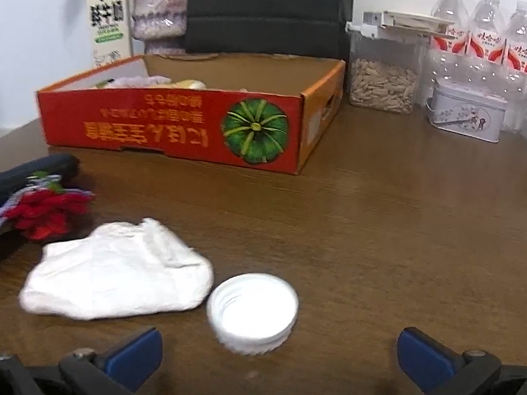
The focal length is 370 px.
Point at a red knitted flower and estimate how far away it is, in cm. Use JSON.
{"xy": [39, 212], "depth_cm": 19.7}
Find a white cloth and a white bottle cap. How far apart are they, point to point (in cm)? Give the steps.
White cloth: pixel (124, 270), depth ≈ 19.0 cm
White bottle cap: pixel (251, 310), depth ≈ 16.7 cm
Offset across the image ≈ 7.6 cm
Depth offset = 19.0 - 16.7 = 2.3 cm
Total distance = √(offset across the image² + depth offset²) = √(7.6² + 2.3²) = 7.9 cm
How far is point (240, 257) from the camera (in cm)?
22.3
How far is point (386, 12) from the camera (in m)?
0.379
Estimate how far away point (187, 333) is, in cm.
17.3
